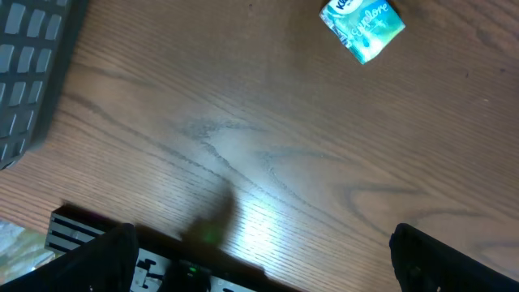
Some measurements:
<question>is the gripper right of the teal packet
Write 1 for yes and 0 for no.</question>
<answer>0</answer>
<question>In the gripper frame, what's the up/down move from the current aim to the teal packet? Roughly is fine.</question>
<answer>Up 68 millimetres.</answer>
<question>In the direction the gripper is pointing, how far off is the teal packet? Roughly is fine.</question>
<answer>226 millimetres.</answer>
